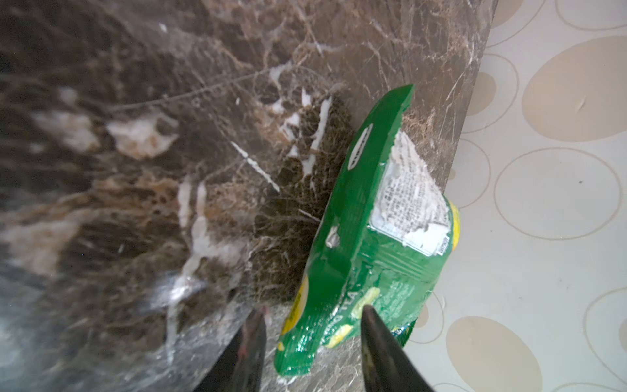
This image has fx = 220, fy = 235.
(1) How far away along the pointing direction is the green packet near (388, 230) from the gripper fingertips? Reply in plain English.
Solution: Approx. 0.9 in.
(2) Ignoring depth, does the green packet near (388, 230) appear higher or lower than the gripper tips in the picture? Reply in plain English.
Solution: The green packet near (388, 230) is higher in the picture.
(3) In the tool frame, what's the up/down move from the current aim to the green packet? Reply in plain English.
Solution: Around 1.0 in up, I think.
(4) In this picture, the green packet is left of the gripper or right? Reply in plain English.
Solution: The green packet? right.
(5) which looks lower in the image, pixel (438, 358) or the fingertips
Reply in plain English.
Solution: In the image, pixel (438, 358) appears lower than the fingertips.
